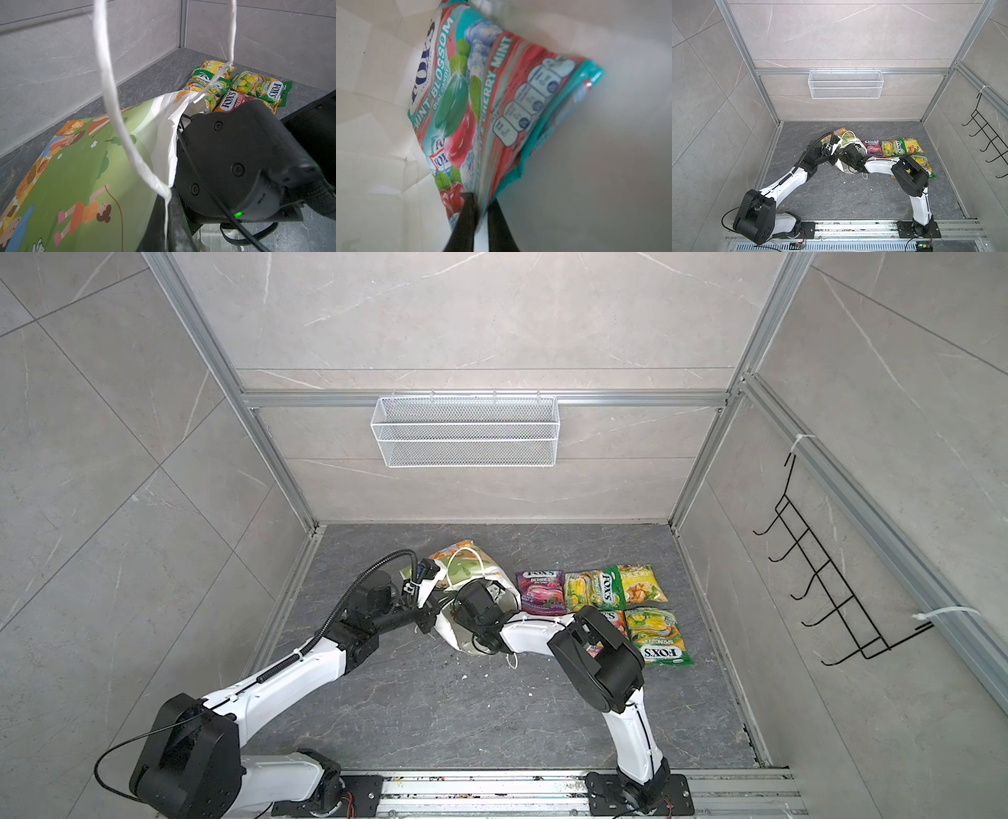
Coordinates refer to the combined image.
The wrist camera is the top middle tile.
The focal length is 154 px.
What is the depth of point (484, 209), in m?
0.082
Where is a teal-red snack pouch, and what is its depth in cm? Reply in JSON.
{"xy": [473, 96], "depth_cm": 9.5}
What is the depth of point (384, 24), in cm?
13.7
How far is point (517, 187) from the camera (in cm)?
11.1
